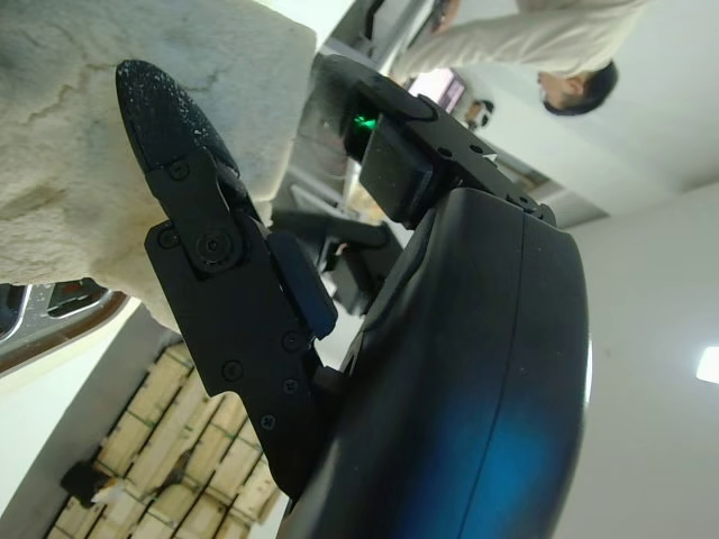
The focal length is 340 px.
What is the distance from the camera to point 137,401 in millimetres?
2783

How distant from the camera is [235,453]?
313.9cm

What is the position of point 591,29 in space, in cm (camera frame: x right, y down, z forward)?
(62.7, -59.7, 84.2)

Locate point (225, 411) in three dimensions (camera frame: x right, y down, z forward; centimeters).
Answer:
(-113.5, 139.2, 317.2)

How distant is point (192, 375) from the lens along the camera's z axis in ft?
9.212

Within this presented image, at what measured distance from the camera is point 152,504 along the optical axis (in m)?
2.701

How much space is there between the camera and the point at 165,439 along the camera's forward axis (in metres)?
2.687

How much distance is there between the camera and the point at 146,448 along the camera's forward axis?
2686 millimetres

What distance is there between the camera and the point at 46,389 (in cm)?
45.0

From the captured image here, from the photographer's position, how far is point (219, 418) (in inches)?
124.46

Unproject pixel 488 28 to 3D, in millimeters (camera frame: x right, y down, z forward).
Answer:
(417, -689, 981)

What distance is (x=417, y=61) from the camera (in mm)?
1064

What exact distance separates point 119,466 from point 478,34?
363.3cm
